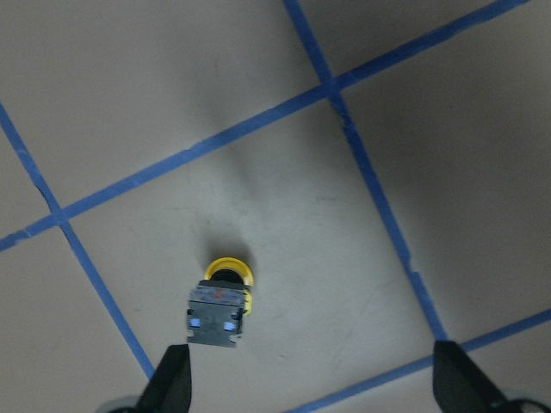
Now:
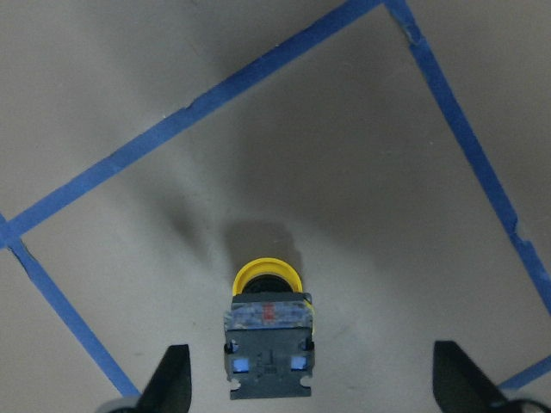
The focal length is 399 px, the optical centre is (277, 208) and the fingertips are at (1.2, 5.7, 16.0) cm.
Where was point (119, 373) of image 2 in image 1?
[122, 320]
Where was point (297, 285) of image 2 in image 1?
[247, 279]
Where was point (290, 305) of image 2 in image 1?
[233, 292]
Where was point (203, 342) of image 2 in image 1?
[179, 306]
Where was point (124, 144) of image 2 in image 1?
[143, 169]
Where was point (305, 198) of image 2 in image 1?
[261, 221]
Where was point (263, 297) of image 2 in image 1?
[219, 284]
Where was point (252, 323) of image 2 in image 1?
[205, 299]
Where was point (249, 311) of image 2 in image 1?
[206, 291]
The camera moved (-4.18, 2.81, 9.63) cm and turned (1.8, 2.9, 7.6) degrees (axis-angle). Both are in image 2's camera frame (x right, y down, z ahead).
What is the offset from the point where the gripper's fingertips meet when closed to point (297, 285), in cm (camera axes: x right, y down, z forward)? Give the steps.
In image 1: (247, 279)
Lens distortion: small
With the camera's turn undone = (247, 279) rotated by (-1.8, -2.9, -7.6) degrees = (237, 297)
Disparity in x = 237 - 297 = -60 px
Pixels from centre = 237 - 277 = -40 px
Depth = (focal length * move right - pixels from centre * move ahead) / disparity = (399 * (-4.18) - (-40) * 9.63) / (-60) = (-1667.82 - (-385.2)) / (-60) = -1282.62 / (-60) = 21.4 cm
Right of the camera = (x - centre x) * depth / focal length = (297 - 277) * 21.4 / 399 = 1.1 cm
Down from the camera = (y - centre y) * depth / focal length = (285 - 208) * 21.4 / 399 = 4.1 cm
From the fingertips = (right, down, depth) - fingertips = (1.1, 4.1, 21.4) - (1.2, 5.7, 16.0) = (-0.1, -1.6, 5.4) cm
Between the fingers? no
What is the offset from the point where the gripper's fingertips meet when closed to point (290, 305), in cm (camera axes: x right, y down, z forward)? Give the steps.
In image 1: (233, 292)
Lens distortion: small
With the camera's turn undone = (233, 292) rotated by (-1.8, -2.9, -7.6) degrees = (225, 312)
Disparity in x = 225 - 290 = -65 px
Pixels from centre = 225 - 277 = -52 px
Depth = (focal length * move right - pixels from centre * move ahead) / disparity = (399 * (-4.18) - (-52) * 9.63) / (-65) = (-1667.82 - (-500.76)) / (-65) = -1167.06 / (-65) = 18.0 cm
Right of the camera = (x - centre x) * depth / focal length = (290 - 277) * 18.0 / 399 = 0.6 cm
Down from the camera = (y - centre y) * depth / focal length = (305 - 208) * 18.0 / 399 = 4.4 cm
From the fingertips = (right, down, depth) - fingertips = (0.6, 4.4, 18.0) - (1.2, 5.7, 16.0) = (-0.6, -1.3, 2.0) cm
Between the fingers? no
